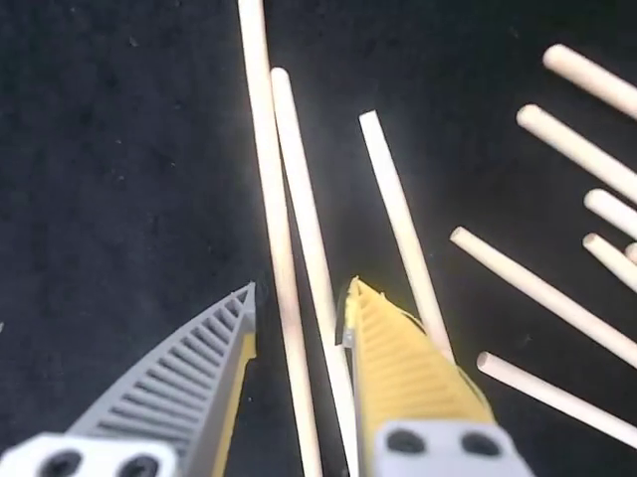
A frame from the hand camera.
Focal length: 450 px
Determine whether point [424, 414] is positioned farther from the camera than point [177, 34]. Reply YES or NO.
NO

Now find how far point [177, 34] is from point [424, 414]. (in centimetres) A rough figure will do. Tell me briefly.
About 11 centimeters.

Tell me how far into the scene point [621, 298] sits, measured from the camera. (in centimetres) A rough figure will do. Tell me briefly.
That's 13 centimeters.

Let me know the depth of point [514, 176]. (in centimetres) A rough figure will do. Tell me briefly.
12 centimeters.

depth of point [290, 306]
(in centimetres) A rough figure will do. Tell me briefly.
Somewhere near 13 centimeters.

